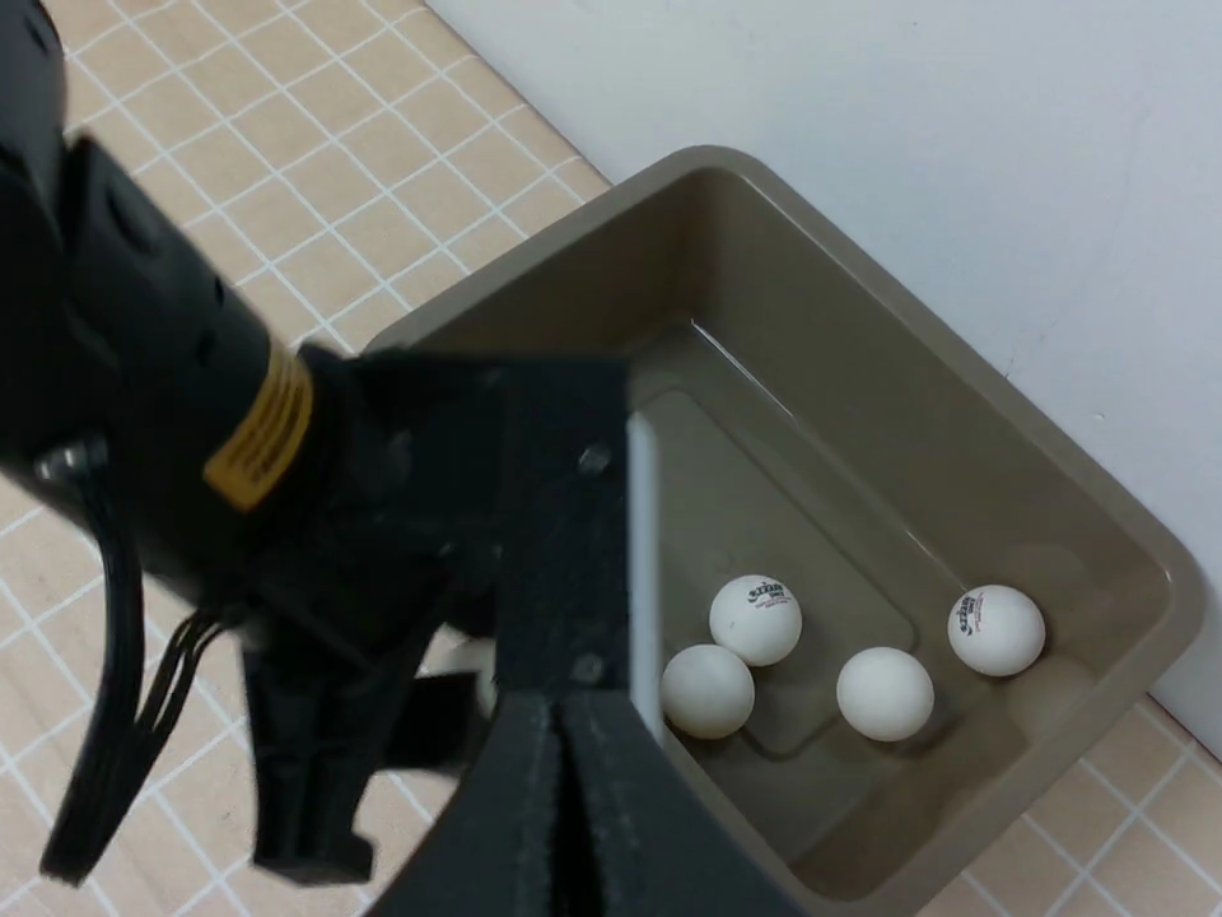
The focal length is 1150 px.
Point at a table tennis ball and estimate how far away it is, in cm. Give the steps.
Position in the image: (707, 685)
Edge pixels: (707, 645), (707, 739)
Size in the image = 739 - 645 = 94 px
Real size ≈ 3.9 cm
Depth = focal length × real size / size in the image = 1150 × 3.9 / 94 = 47.7 cm
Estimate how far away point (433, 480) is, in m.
0.240
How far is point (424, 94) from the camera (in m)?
0.676
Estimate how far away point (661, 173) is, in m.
0.540
